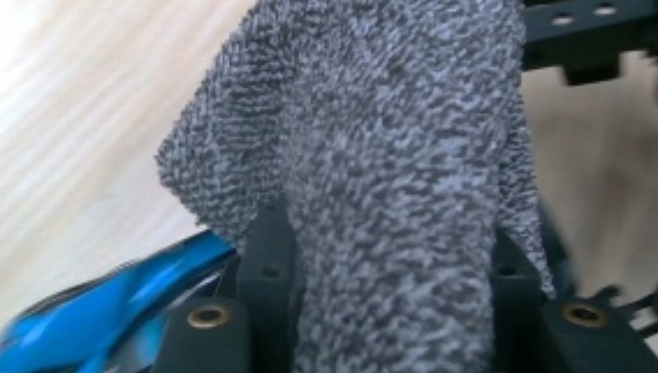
Q: Give me the depth of the surface at (272, 114). [centimetres]
A: 9.5 centimeters
Q: is the surface at (325, 256) more distant from the lens than the surface at (135, 31)
A: no
Q: For this image, determine the depth of the surface at (439, 135). [centimetres]
A: 7.1 centimeters
Q: Quick one: depth of the surface at (362, 144) (centimetres)?
A: 7.4 centimeters
Q: What's the distance from my viewpoint to the surface at (552, 369) (centimetres)?
A: 6.3 centimeters
